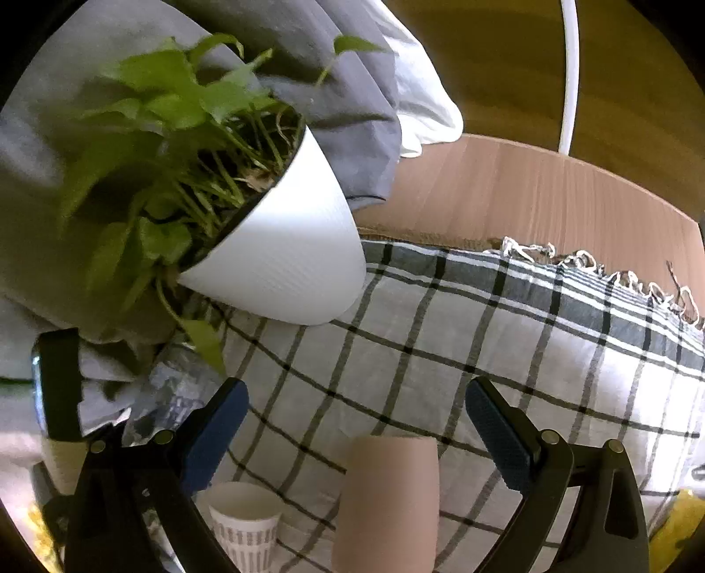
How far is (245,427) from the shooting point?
25.0 cm

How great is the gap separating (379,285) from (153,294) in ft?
0.797

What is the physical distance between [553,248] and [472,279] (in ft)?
0.295

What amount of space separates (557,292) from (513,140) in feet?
0.731

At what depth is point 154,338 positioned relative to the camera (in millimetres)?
259

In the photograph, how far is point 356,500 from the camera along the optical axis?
0.449 feet

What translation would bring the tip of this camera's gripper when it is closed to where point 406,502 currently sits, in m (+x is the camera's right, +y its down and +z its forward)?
(0.029, 0.083, 0.001)

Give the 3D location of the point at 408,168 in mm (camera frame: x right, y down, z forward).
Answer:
(65, -168, 305)

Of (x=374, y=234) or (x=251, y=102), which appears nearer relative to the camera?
(x=251, y=102)

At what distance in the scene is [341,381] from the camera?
23.4 centimetres

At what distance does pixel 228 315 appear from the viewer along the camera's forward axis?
0.307 m

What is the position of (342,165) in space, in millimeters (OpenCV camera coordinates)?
(-16, -151, 271)

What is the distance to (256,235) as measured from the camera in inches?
5.02

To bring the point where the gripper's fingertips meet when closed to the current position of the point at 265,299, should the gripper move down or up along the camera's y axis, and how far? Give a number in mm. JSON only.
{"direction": "up", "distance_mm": 39}

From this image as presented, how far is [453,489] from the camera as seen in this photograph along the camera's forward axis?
0.165 metres

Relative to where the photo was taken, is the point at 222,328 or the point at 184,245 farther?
the point at 222,328

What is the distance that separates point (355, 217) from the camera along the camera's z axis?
0.304 metres

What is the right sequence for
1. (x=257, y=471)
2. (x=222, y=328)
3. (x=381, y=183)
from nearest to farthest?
(x=257, y=471)
(x=381, y=183)
(x=222, y=328)

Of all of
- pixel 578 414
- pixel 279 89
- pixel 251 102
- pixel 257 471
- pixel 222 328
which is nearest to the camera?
pixel 251 102

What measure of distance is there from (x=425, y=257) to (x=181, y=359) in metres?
0.313

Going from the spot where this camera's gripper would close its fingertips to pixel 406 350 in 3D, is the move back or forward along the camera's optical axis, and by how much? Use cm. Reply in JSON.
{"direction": "forward", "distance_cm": 9.3}

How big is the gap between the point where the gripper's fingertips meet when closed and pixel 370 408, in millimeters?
101

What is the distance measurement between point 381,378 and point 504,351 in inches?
4.09

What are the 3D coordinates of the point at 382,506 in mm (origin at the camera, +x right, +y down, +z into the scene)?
(16, 121, 129)

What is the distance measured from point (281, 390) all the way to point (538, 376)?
232 mm

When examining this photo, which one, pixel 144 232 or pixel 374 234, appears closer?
pixel 144 232

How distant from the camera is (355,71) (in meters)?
0.170
